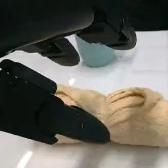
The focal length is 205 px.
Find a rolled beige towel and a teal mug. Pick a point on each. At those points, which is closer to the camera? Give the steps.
Rolled beige towel: pixel (136, 115), depth ≈ 22.1 cm
Teal mug: pixel (94, 54), depth ≈ 38.8 cm
Comparison: 22.1 < 38.8
Answer: rolled beige towel
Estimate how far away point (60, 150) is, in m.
0.255
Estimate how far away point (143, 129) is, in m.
0.216
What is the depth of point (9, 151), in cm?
26.8
